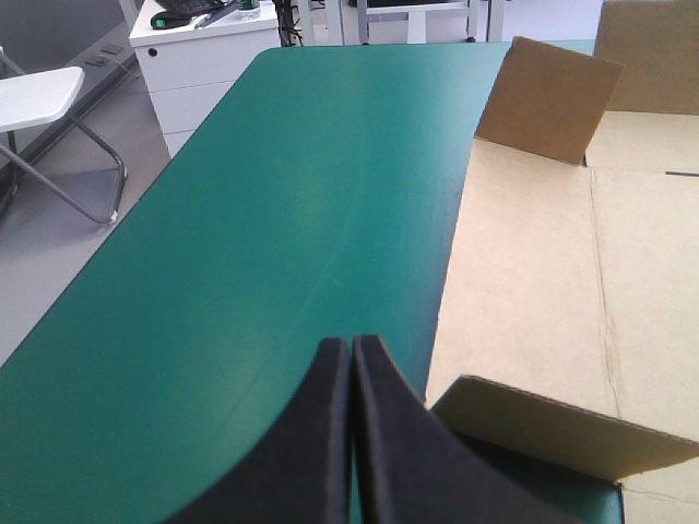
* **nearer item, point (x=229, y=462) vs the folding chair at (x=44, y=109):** point (x=229, y=462)
